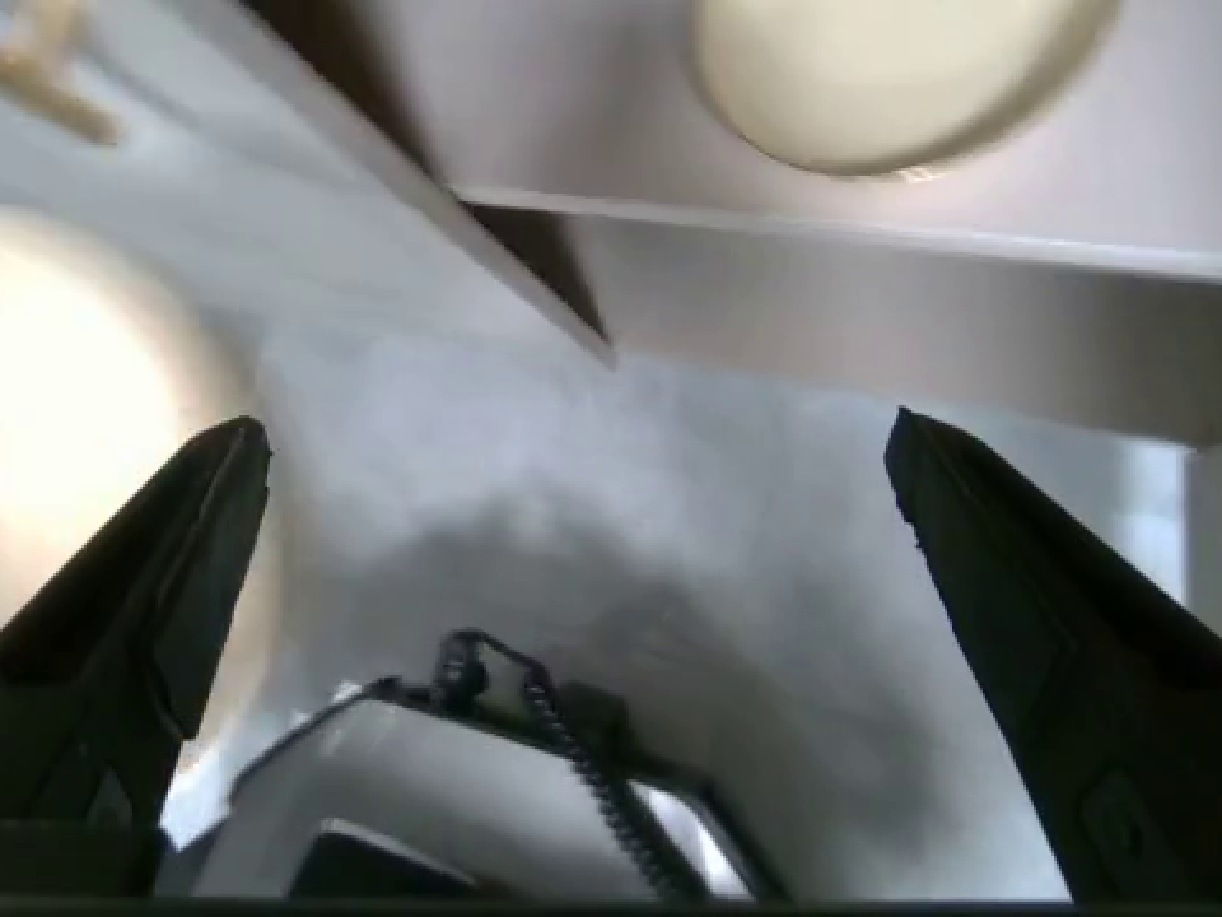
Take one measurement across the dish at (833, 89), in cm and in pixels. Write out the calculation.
Physical span ≈ 13.5 cm
Edge pixels: (703, 89), (1062, 89)
Span in the image = 1062 − 703 = 359 px
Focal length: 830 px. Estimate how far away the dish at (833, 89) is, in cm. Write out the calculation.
Distance from the camera = focal length × physical span / span in the image = 830 × 13.5 / 359 = 31.2 cm
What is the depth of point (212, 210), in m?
0.465
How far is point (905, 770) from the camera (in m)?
0.719
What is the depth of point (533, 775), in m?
0.573
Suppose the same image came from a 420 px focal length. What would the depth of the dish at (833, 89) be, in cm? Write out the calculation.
Distance from the camera = focal length × physical span / span in the image = 420 × 13.5 / 359 = 15.8 cm
